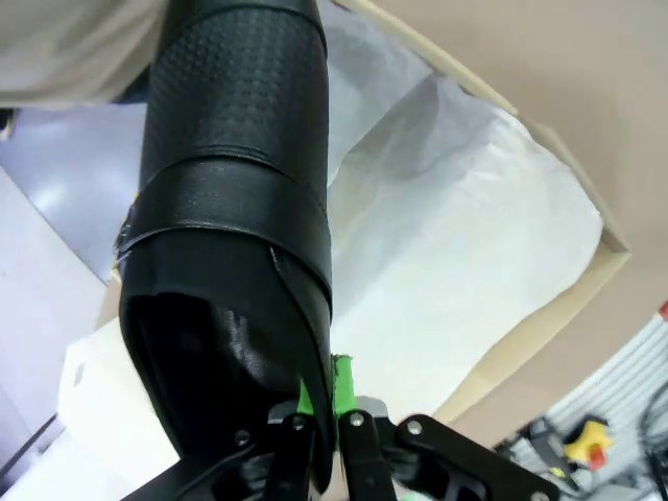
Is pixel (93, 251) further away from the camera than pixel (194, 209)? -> Yes
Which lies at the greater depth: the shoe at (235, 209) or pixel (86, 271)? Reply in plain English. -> The farther one is pixel (86, 271).
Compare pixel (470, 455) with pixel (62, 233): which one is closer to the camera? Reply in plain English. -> It looks like pixel (470, 455) is nearer.
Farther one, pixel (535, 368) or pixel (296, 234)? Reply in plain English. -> Pixel (535, 368) is deeper.
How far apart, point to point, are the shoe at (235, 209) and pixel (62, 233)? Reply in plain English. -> About 2293 mm, straight-line.
